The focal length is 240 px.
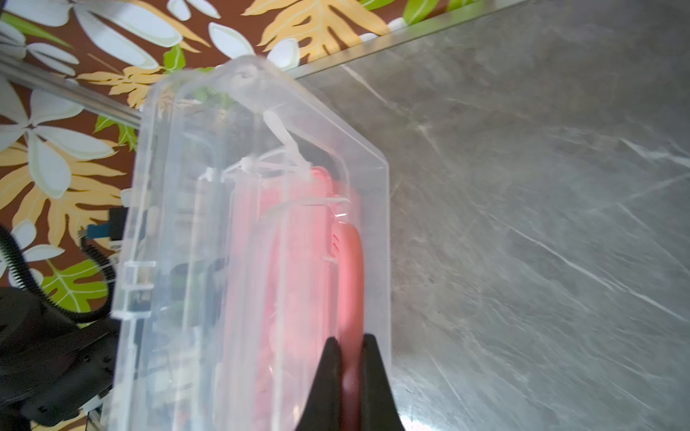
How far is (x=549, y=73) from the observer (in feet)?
0.785

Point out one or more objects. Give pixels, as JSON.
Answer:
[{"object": "pink handle", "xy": [350, 261]}]

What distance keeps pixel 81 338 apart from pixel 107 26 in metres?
0.464

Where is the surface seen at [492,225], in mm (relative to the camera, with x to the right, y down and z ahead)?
(149, 11, 245)

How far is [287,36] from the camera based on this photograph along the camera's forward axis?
384mm

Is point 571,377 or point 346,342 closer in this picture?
point 346,342

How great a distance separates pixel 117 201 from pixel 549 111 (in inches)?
36.68

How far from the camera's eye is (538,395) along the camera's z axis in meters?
0.211

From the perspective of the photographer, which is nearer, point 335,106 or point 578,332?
point 578,332

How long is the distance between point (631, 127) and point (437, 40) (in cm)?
20.7

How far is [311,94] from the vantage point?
1.249 ft

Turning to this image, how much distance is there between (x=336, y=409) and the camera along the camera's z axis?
0.219ft

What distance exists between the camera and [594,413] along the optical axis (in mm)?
193

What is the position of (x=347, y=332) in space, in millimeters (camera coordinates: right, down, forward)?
(1, 38, 84)

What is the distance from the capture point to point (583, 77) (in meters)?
0.226

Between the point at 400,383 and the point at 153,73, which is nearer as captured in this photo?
the point at 400,383

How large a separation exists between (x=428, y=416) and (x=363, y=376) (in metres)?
0.243

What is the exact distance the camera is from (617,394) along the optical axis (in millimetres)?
189
